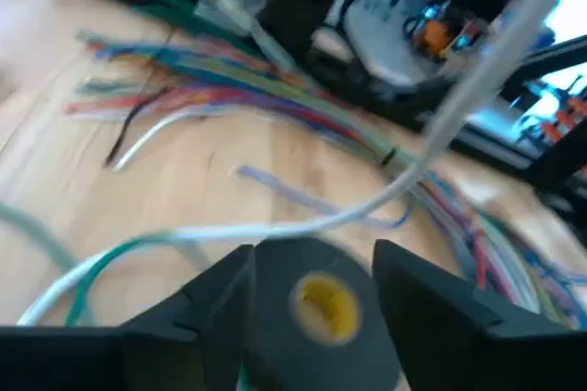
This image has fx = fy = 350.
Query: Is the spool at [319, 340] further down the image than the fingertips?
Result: yes
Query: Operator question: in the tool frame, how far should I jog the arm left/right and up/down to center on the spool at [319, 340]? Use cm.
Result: right 0.5cm, down 4.0cm
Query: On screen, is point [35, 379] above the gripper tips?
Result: no
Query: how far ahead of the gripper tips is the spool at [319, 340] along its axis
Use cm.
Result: 1.0cm
